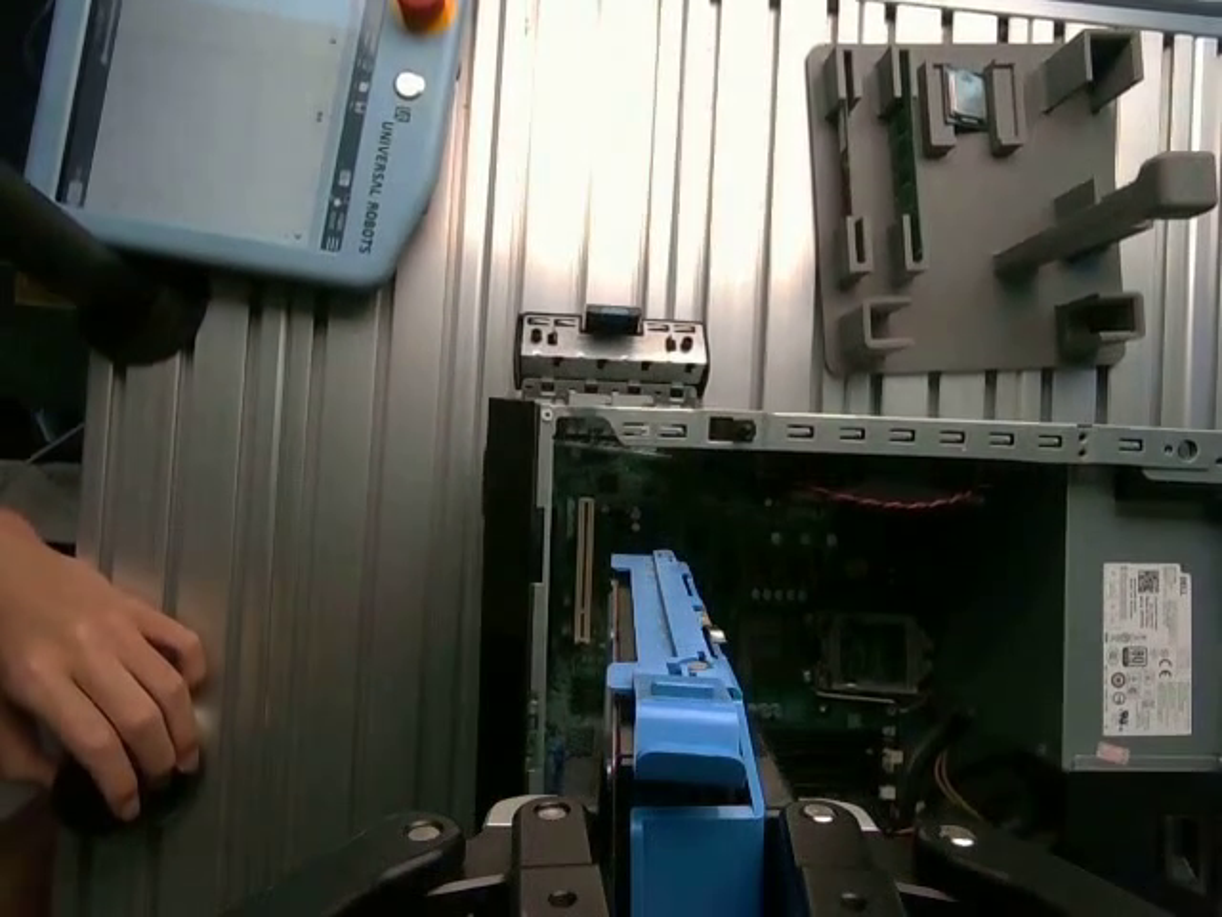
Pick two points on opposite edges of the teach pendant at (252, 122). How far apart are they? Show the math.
Physical size ≈ 22.6 cm
Edge pixels: (41, 94), (442, 148)
Size in pixels = √((442 - 41)² + (148 - 94)²) = 405 px
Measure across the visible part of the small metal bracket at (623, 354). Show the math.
Physical size ≈ 8.8 cm
Edge pixels: (516, 350), (707, 358)
Size in pixels = √((707 - 516)² + (358 - 350)²) = 191 px
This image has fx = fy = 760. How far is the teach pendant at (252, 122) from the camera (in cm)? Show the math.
Distance from the camera = focal length × physical size / size in pixels = 760 × 22.6 / 405 = 42.4 cm
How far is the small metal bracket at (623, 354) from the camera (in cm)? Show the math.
Distance from the camera = focal length × physical size / size in pixels = 760 × 8.8 / 191 = 35.0 cm
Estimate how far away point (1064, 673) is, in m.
0.337
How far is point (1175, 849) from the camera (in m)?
0.342
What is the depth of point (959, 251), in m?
0.493
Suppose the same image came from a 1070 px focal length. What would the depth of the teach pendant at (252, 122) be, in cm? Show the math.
Distance from the camera = focal length × physical size / size in pixels = 1070 × 22.6 / 405 = 59.7 cm
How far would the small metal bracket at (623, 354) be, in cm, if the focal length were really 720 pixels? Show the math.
Distance from the camera = focal length × physical size / size in pixels = 720 × 8.8 / 191 = 33.2 cm
